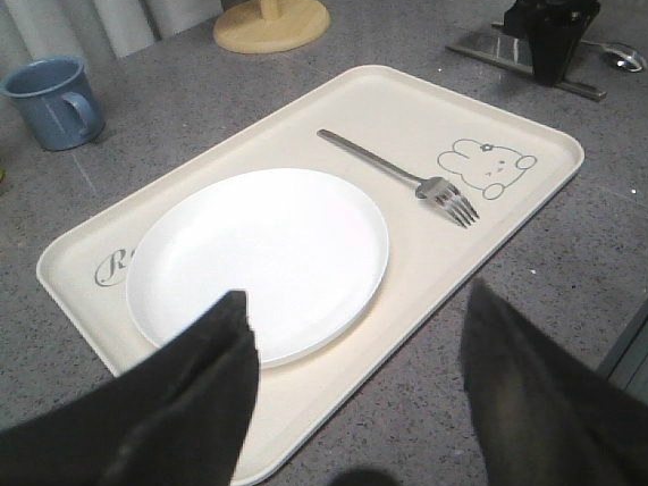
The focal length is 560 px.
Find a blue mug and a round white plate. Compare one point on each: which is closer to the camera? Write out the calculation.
Blue mug: pixel (49, 89), depth ≈ 51.4 cm
Round white plate: pixel (296, 239), depth ≈ 42.4 cm
Depths: 42.4 < 51.4
Closer to the camera: round white plate
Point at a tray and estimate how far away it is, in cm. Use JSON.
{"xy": [507, 160], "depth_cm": 46.6}
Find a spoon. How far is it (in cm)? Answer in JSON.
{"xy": [621, 55], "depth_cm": 56.2}
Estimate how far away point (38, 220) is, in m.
0.481
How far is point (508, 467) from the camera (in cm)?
9.3
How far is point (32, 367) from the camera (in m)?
0.366
